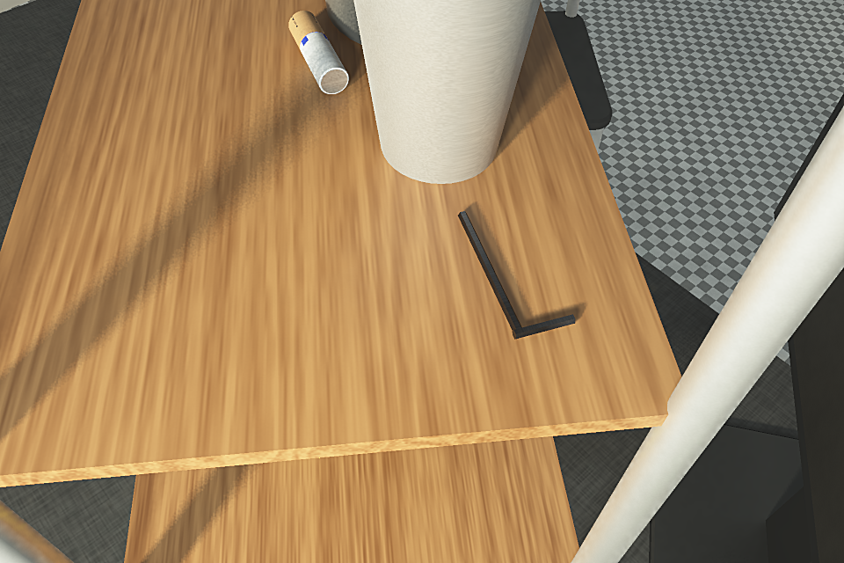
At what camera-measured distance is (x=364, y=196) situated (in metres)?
0.298

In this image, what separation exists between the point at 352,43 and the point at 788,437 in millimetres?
517

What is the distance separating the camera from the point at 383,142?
30.2cm

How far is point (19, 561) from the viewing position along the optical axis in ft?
0.860

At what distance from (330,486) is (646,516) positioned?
0.188m

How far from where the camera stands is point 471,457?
42.4 cm

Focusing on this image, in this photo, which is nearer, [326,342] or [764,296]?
[764,296]

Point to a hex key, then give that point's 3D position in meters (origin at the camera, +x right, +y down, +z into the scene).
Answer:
(501, 293), at (0.029, 0.004, 0.265)

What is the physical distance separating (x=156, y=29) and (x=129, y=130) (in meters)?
0.078

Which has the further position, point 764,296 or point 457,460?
point 457,460

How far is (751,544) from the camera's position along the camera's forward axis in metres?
0.577

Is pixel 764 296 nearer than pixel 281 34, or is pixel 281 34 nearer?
pixel 764 296

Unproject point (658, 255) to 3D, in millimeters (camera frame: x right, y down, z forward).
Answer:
(621, -68, 1904)

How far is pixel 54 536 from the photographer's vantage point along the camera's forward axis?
58.0cm

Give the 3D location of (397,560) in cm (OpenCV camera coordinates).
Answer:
(-1.3, 14.9, 38.7)

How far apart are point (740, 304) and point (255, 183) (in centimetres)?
19.5

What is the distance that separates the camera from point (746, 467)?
61.7 centimetres

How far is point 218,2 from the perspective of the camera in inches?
15.10
